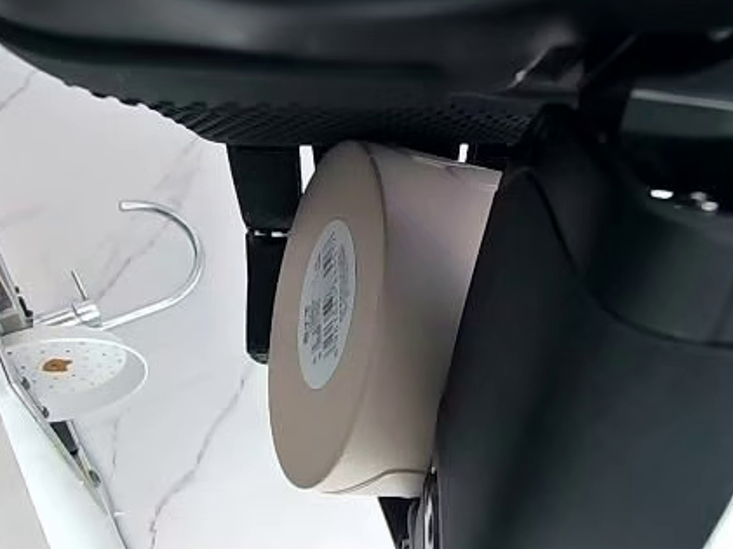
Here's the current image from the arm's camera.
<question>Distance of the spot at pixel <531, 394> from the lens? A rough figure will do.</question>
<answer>6 cm</answer>
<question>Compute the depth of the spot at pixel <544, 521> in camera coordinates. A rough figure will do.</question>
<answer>7 cm</answer>
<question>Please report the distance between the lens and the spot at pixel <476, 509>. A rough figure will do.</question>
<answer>7 cm</answer>
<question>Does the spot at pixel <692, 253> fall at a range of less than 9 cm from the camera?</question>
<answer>yep</answer>
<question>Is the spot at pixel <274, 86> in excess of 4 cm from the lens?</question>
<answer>yep</answer>
